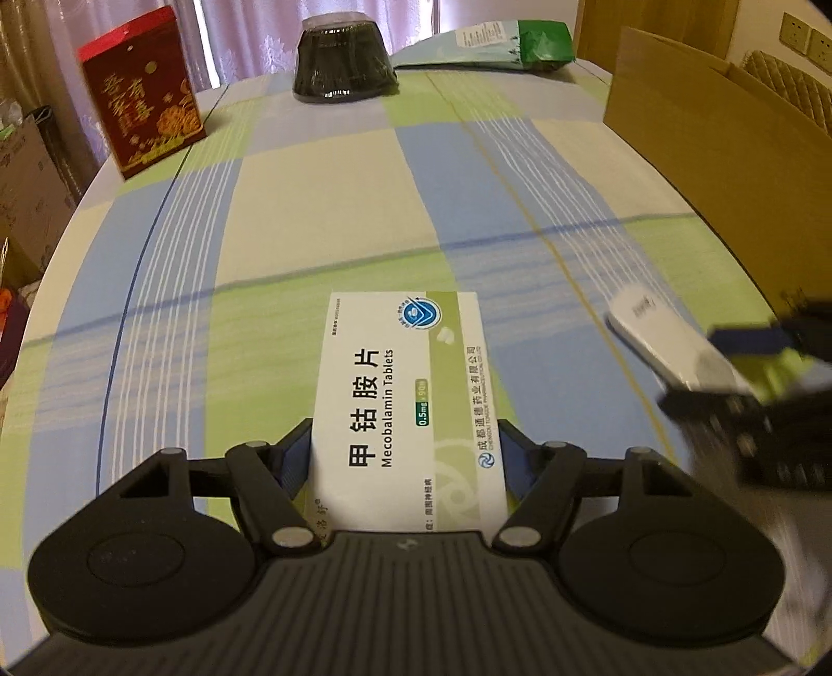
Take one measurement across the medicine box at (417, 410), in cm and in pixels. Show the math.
Real span ≈ 6.7 cm
Edge pixels: (314, 412), (493, 410)
Span in the image = √((493 − 314)² + (412 − 410)²) = 179 px
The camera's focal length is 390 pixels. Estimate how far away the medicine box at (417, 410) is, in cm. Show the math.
Distance from the camera = focal length × real span / span in the image = 390 × 6.7 / 179 = 14.6 cm
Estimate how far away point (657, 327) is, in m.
0.180
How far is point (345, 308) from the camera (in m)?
0.170
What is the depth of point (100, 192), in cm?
30.2
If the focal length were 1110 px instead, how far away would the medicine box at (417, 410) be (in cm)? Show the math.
Distance from the camera = focal length × real span / span in the image = 1110 × 6.7 / 179 = 41.5 cm
